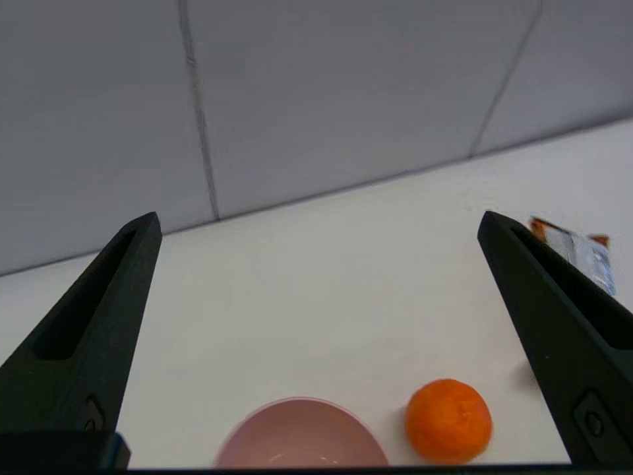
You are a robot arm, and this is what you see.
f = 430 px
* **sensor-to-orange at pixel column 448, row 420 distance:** 15 inches.
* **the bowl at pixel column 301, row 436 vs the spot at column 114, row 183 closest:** The bowl at pixel column 301, row 436.
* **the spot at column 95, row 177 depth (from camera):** 17 inches.
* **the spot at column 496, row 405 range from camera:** 18 inches.
